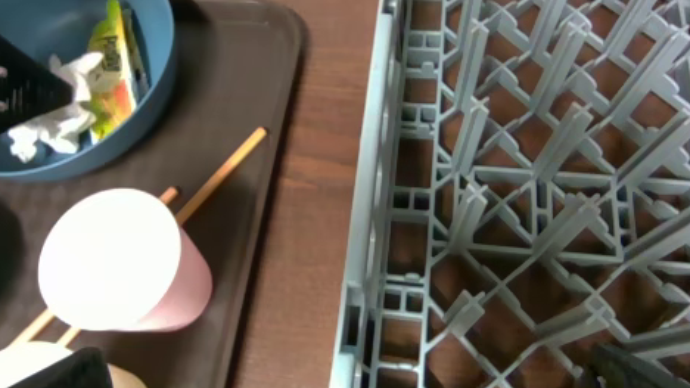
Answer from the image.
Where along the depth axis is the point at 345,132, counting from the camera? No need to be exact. 36 cm
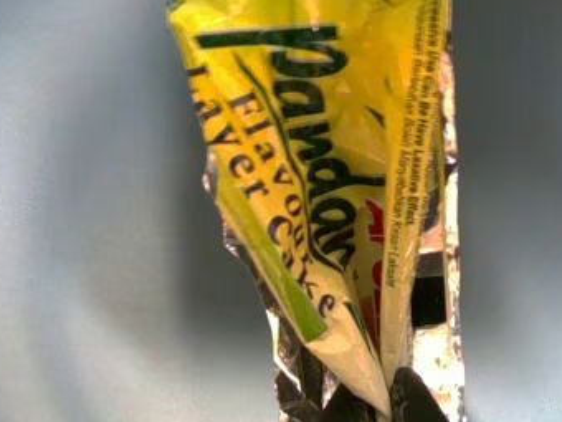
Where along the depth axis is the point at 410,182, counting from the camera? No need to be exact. 7 cm
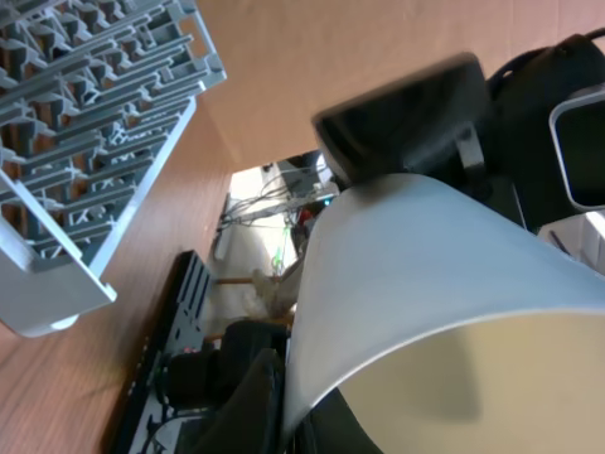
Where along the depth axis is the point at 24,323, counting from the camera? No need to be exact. 31 cm
